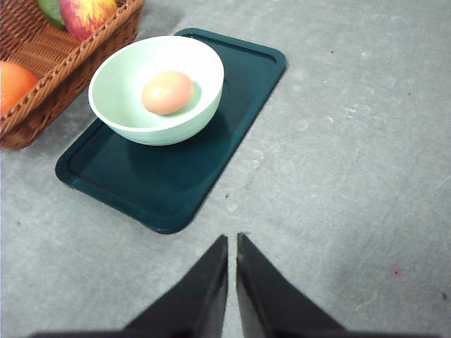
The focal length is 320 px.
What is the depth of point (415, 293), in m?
0.253
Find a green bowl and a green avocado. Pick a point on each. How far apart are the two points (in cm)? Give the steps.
Green bowl: pixel (120, 79), depth ≈ 34.5 cm
Green avocado: pixel (53, 17), depth ≈ 42.3 cm
Gap in the image plane ≈ 15.5 cm
Depth gap = 42.3 - 34.5 = 7.8 cm
Straight-line distance = √(gap in the image plane² + depth gap²) = √(15.5² + 7.8²) = 17.4 cm
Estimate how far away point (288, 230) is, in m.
0.288
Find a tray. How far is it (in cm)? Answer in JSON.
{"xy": [158, 184], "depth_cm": 31.8}
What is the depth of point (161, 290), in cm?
26.8
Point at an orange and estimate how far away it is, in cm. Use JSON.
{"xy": [17, 80], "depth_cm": 33.2}
